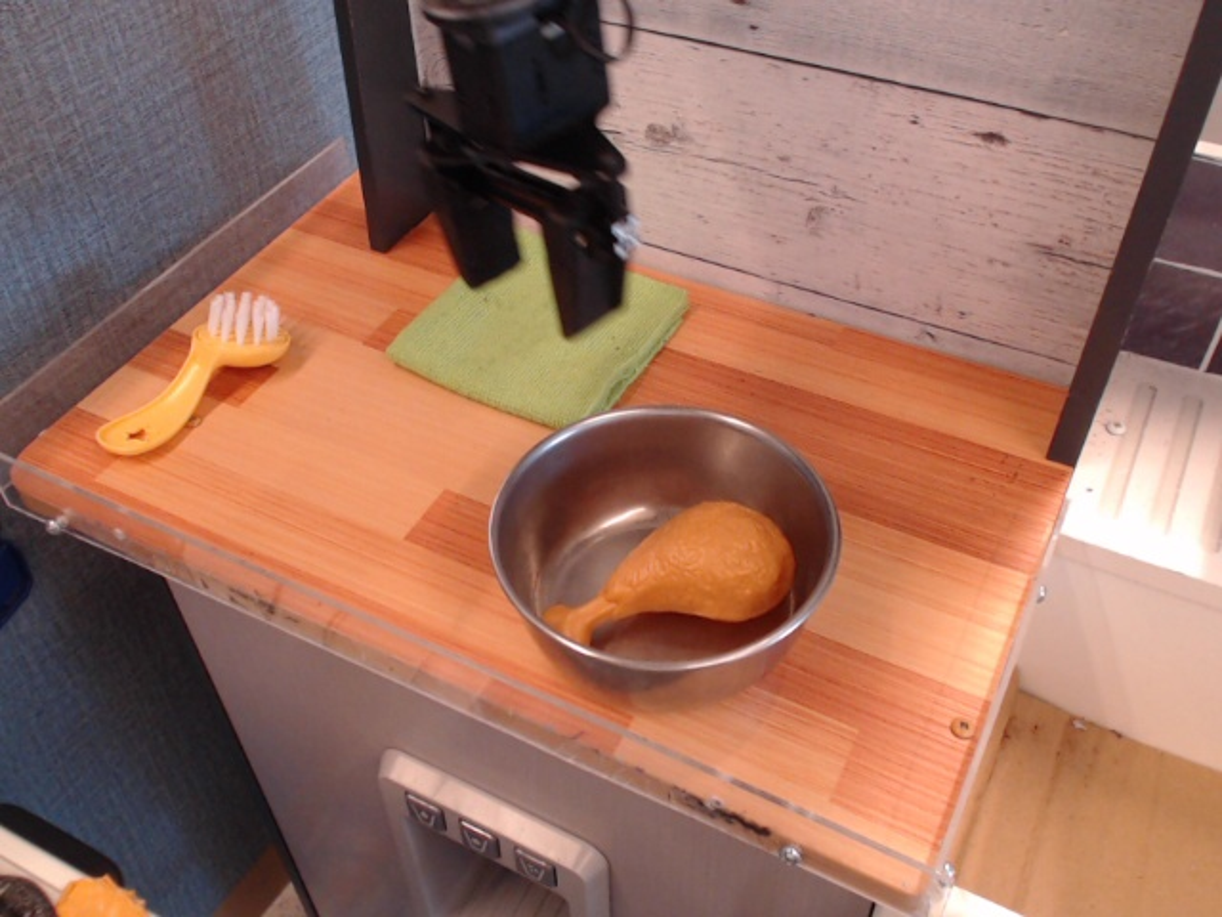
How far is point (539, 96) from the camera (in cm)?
37.3
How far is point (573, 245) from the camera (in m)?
0.376
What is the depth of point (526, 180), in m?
0.399
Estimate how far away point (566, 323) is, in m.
0.407
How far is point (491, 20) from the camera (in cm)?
34.6
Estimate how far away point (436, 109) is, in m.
0.408
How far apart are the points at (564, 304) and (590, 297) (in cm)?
1.1
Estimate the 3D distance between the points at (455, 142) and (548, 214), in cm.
6.2
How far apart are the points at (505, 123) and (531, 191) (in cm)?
2.8
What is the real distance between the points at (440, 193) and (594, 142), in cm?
7.2
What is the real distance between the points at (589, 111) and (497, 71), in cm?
4.3
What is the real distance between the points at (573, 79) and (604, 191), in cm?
4.4
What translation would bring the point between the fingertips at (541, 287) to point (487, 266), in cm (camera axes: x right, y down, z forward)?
-2.1, -1.0, 1.2
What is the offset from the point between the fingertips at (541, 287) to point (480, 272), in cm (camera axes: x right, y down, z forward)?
-2.4, -0.7, 1.1
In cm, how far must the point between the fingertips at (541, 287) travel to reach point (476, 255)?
2.9
